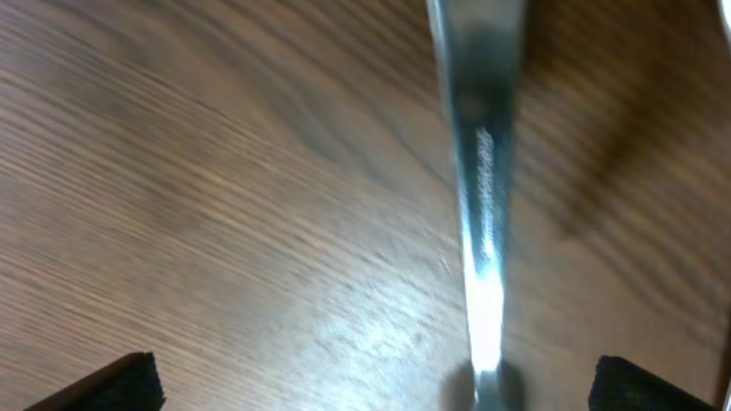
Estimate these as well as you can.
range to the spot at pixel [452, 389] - 14 centimeters
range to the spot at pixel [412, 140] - 11 centimeters
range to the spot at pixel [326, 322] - 13 centimeters
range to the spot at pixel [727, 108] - 10 centimeters
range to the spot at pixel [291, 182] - 11 centimeters
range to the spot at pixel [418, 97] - 10 centimeters
